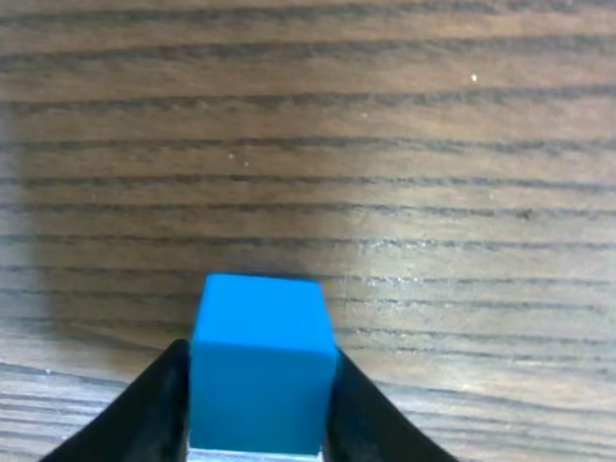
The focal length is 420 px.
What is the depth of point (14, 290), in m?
0.100
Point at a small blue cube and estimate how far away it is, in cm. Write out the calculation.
Position in the image: (263, 348)
Edges: (191, 359), (336, 370)
Apparent size = √((336 - 191)² + (370 - 359)²) = 145 px
Actual size ≈ 2.6 cm
Depth = focal length × actual size / apparent size = 420 × 2.6 / 145 = 7.5 cm
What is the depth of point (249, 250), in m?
0.096
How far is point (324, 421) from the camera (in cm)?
7.8
